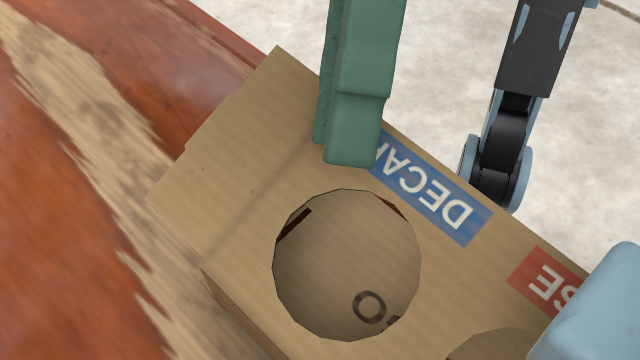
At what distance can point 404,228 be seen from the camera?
34.2 cm

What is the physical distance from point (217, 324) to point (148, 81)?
8.28 inches

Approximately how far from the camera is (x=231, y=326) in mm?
327

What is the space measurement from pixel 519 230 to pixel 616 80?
1391 mm

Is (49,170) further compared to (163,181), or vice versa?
(49,170)

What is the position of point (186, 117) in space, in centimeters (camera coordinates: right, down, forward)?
(-10.1, -4.7, 41.2)

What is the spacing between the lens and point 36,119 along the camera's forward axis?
0.417 m

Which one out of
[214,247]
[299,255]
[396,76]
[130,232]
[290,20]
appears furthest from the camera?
[290,20]

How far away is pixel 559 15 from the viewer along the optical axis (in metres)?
0.583

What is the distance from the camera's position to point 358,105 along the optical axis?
0.208m

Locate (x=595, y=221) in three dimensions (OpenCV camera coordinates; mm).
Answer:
(614, 93, 1210)

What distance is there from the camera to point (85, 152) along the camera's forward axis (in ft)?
1.308

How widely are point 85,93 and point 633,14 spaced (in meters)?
1.601

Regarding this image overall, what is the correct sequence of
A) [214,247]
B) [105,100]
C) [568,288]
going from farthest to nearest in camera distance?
[105,100] > [214,247] > [568,288]

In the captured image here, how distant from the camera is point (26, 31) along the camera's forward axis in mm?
469

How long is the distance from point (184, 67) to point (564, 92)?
122.6 cm

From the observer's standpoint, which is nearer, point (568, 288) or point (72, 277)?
point (568, 288)

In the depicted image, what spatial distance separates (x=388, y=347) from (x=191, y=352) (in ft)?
0.437

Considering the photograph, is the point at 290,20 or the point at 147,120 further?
the point at 290,20

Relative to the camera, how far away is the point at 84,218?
370mm

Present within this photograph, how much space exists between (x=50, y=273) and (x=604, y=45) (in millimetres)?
1543

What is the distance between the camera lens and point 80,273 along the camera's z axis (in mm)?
349

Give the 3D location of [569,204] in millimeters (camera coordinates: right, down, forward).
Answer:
(568, 56, 1235)
